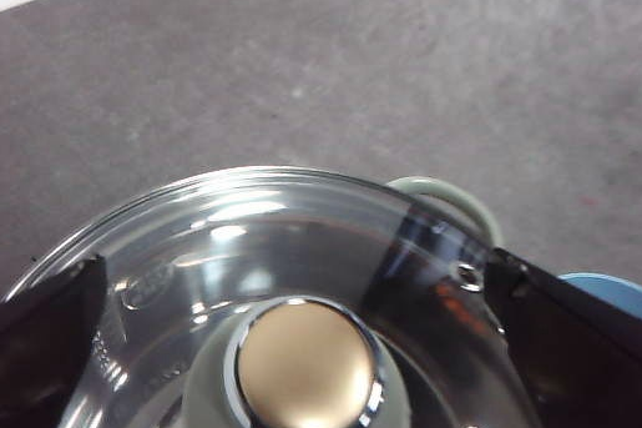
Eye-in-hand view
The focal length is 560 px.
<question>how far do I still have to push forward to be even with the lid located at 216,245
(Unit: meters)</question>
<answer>0.120</answer>
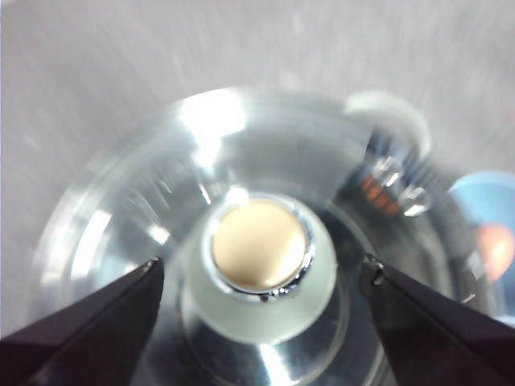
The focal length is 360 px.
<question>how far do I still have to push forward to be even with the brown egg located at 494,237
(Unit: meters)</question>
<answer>0.163</answer>
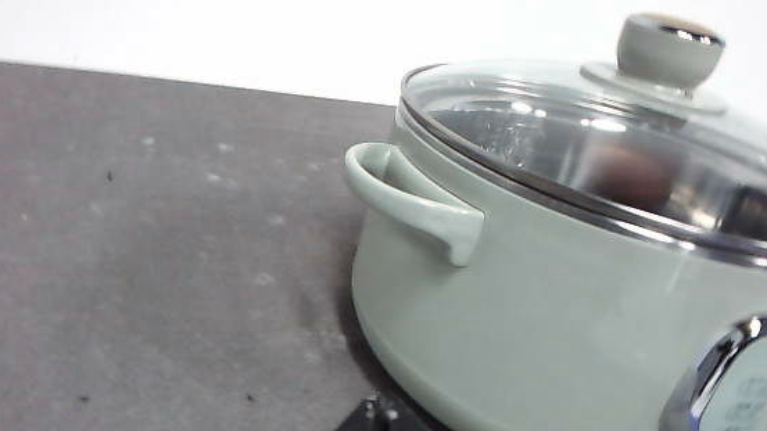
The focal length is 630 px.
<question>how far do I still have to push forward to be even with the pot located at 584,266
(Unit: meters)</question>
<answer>0.101</answer>
